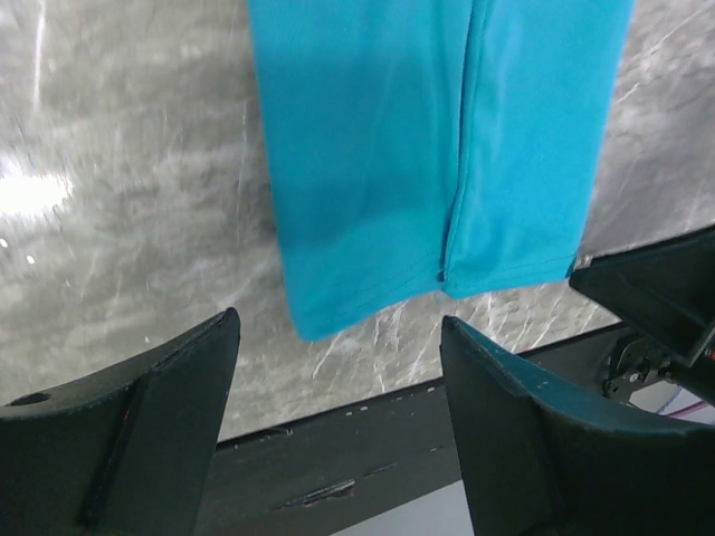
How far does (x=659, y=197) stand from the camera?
329 mm

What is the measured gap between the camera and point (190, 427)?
10.8 centimetres

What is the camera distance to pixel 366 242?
23.0cm

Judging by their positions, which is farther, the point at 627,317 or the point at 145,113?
the point at 627,317

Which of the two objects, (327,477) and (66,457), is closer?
(66,457)

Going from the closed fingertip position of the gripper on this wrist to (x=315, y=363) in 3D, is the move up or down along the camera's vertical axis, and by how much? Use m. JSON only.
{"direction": "down", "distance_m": 0.038}

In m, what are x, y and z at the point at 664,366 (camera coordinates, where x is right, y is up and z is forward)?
(0.304, -0.095, 0.426)

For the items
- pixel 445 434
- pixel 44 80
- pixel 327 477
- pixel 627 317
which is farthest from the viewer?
pixel 445 434

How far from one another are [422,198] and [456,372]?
0.408 feet

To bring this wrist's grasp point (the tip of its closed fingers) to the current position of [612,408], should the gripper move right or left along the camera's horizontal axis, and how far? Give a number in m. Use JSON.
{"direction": "right", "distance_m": 0.050}

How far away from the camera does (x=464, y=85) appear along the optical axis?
21.0cm

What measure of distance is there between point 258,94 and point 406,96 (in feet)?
0.223

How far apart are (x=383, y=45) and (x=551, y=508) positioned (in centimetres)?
18.5

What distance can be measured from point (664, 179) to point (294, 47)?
0.293 metres

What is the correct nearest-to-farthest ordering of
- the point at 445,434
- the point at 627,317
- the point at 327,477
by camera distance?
the point at 627,317 < the point at 327,477 < the point at 445,434

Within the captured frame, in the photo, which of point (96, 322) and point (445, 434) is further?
point (445, 434)

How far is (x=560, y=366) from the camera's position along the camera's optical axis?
14.63 inches

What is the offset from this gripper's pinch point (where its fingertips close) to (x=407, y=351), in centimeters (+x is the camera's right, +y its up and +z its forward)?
(4.0, -3.5, 13.9)

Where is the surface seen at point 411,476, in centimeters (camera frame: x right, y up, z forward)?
(4.4, -16.3, 34.4)

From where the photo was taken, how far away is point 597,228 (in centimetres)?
31.3

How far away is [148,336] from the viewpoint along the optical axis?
0.211m

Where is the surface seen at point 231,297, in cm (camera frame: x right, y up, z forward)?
(-6.2, -1.3, 22.0)

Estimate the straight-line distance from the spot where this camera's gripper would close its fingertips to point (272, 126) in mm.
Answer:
95

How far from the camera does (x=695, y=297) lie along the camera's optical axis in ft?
0.743

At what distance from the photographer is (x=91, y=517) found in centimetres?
7.2

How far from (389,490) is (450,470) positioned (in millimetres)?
59

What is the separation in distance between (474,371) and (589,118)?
0.706ft
